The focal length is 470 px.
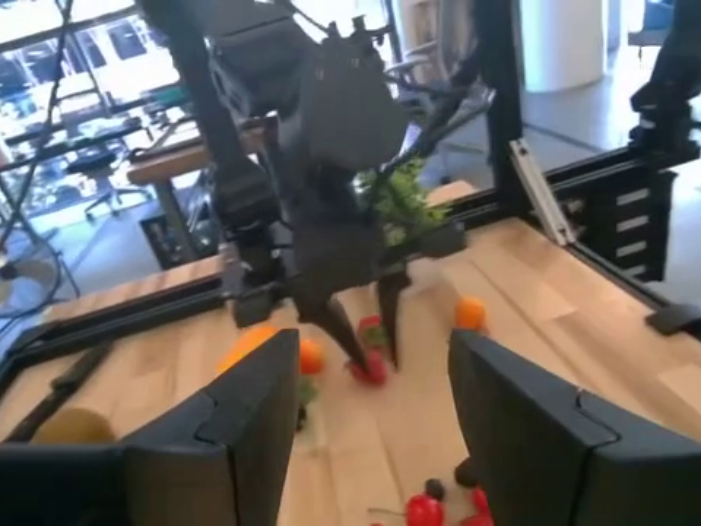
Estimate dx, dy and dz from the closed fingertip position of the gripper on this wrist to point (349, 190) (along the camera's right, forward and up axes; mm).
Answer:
(-8, 224, 71)

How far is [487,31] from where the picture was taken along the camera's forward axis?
0.566 meters

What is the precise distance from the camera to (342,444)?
38.8cm

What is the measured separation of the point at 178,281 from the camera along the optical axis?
29.29 inches

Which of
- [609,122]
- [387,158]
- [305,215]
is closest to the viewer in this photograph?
[387,158]

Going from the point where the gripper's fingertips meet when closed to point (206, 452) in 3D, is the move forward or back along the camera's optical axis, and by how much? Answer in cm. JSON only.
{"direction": "back", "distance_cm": 5.8}

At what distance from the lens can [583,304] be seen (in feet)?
1.542

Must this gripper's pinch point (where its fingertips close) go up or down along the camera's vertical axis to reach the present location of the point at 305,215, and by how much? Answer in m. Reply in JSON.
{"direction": "up", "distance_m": 0.053}

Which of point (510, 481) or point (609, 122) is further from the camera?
point (609, 122)

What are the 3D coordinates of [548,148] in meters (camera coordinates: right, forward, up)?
(1.239, 2.995, 0.720)

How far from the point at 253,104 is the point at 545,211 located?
1.373 ft

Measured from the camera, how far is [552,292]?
0.499 meters

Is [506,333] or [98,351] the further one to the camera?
[98,351]

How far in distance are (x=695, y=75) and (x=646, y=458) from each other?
2.440 ft

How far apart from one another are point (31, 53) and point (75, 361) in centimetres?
398.7

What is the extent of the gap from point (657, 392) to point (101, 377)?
1.897ft

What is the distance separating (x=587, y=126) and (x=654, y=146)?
9.199 ft

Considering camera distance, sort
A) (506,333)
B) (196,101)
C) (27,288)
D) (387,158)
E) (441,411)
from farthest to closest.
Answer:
(27,288), (196,101), (506,333), (441,411), (387,158)

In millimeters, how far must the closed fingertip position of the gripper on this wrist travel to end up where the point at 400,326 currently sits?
408

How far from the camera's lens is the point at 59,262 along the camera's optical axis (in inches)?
117.18

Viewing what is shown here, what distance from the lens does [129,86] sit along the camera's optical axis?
368.6 centimetres

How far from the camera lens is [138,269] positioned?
295.4 cm

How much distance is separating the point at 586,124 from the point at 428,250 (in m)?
3.344

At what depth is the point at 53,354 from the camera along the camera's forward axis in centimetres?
63.7

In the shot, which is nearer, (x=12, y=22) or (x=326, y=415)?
(x=326, y=415)

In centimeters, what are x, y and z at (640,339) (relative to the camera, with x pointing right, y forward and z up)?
(24.9, 41.0, -6.6)

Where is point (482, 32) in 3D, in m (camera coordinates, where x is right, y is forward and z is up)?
(0.157, 0.567, 0.274)
